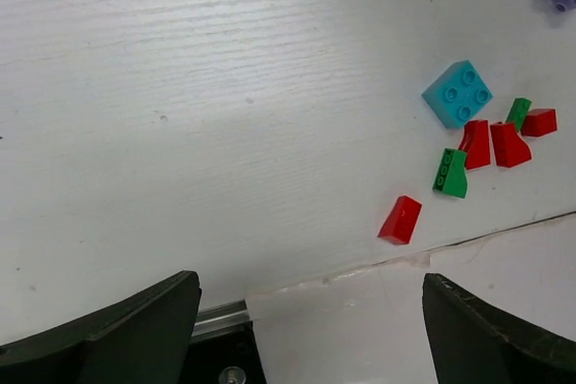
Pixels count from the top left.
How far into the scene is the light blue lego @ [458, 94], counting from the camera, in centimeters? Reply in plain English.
The scene depth at the light blue lego @ [458, 94] is 26.5 cm.
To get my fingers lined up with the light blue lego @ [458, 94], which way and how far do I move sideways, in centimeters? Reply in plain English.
The side offset from the fingertips to the light blue lego @ [458, 94] works out to 9.3 cm right.
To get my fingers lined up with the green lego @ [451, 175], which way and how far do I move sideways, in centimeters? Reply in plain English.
The horizontal offset in the image from the tool tip to the green lego @ [451, 175] is 9.5 cm right.
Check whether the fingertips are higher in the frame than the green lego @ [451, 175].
No.
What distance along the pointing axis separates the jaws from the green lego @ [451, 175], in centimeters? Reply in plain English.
Depth-wise, along the approach, the green lego @ [451, 175] lies in front of the fingers by 13.4 cm.
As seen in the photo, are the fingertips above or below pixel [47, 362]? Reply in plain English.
The fingertips appear above pixel [47, 362] in the photo.
